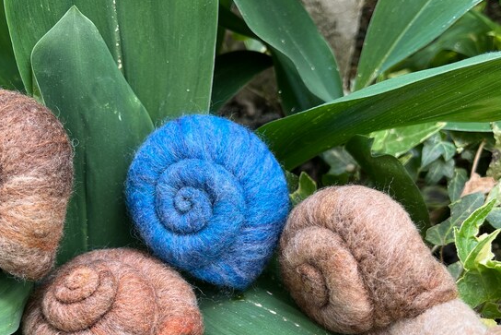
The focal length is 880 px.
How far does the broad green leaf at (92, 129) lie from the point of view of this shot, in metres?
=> 0.388
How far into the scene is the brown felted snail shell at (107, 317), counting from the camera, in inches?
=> 13.6
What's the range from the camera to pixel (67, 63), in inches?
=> 14.7
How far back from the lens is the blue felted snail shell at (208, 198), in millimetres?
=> 365
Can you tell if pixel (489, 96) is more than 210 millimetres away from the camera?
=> Yes.
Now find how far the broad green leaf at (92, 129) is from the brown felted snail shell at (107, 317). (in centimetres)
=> 9.1
